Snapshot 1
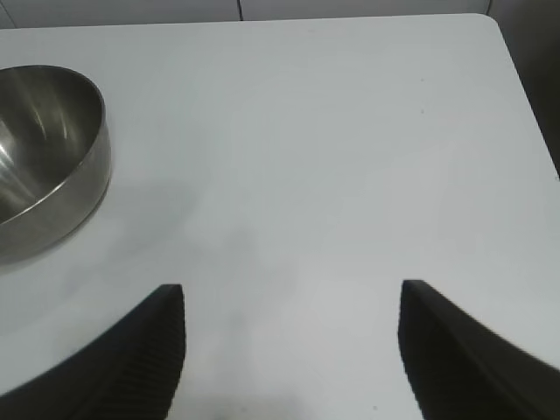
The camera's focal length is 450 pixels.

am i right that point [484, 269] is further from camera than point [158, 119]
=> No.
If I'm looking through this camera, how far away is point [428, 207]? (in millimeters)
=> 412
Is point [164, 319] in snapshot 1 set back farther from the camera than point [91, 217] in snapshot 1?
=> No.
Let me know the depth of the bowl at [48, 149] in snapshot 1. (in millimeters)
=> 464
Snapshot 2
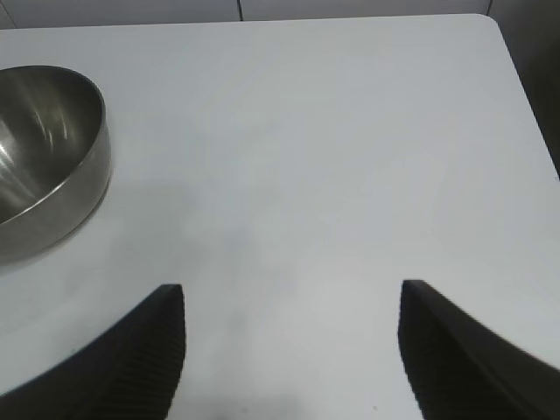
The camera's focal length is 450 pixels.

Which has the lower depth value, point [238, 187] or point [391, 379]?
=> point [391, 379]
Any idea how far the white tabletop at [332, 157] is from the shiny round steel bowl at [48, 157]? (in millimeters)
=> 289
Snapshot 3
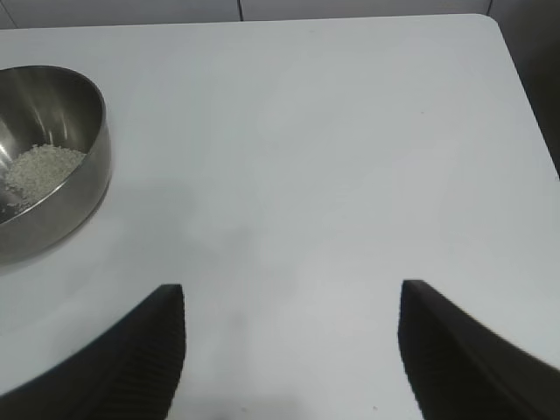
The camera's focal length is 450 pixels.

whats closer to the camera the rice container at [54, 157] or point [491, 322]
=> point [491, 322]
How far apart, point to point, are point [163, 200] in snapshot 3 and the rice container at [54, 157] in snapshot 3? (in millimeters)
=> 131
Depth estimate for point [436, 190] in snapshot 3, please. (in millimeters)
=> 425
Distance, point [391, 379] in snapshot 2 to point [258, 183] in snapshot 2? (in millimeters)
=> 212
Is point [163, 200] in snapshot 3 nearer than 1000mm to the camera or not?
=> Yes.
